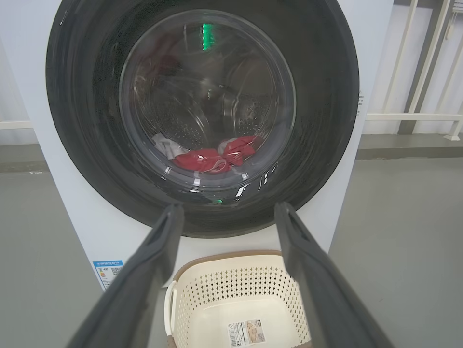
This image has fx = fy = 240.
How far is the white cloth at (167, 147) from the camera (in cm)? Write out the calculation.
Actual span ≈ 5.9 cm
Edges: (153, 136), (178, 155)
Span in the image = sqrt((178 - 153)^2 + (155 - 136)^2) = 31 px
Depth = focal length * actual span / span in the image = 240 * 5.9 / 31 = 45.7 cm
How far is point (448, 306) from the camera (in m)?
0.63
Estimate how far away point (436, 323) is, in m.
0.58
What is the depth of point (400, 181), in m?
1.23
